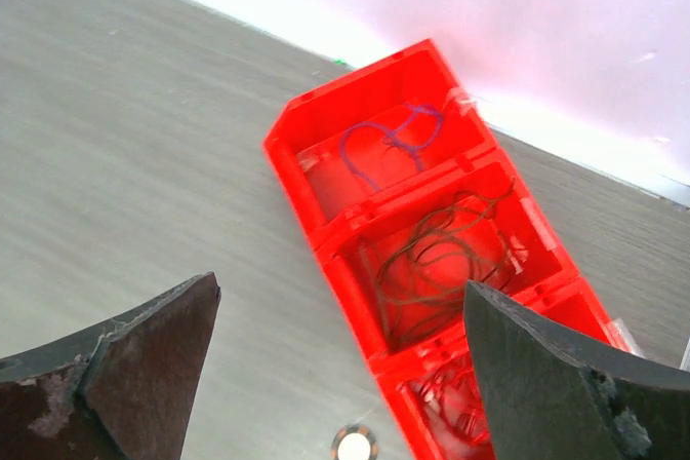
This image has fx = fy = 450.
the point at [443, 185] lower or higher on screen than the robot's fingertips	Higher
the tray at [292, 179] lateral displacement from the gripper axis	Left 4.8 cm
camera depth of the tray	41.0 cm
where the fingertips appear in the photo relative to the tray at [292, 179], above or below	Below
